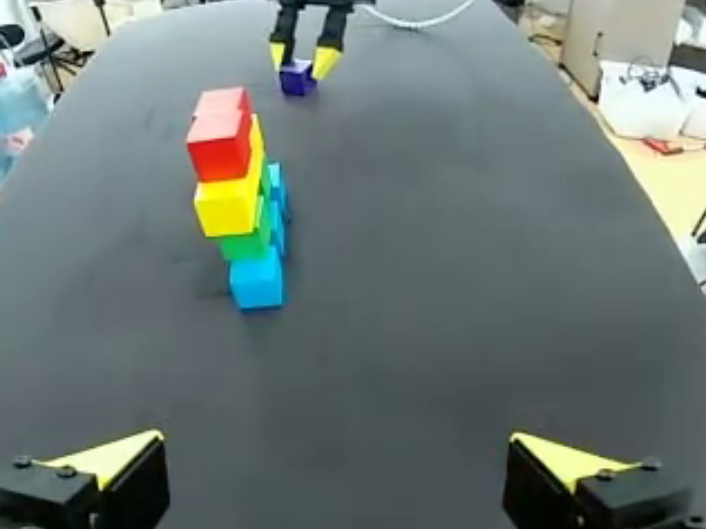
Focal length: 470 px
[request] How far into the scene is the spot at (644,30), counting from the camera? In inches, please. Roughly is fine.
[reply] 63 inches
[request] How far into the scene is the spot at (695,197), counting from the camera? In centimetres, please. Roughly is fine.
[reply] 151 centimetres
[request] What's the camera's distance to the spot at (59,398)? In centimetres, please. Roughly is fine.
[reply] 27 centimetres
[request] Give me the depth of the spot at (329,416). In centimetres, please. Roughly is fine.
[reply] 27 centimetres
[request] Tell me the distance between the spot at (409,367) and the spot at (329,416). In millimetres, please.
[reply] 59 millimetres
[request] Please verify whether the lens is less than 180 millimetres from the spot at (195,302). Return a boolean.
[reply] false
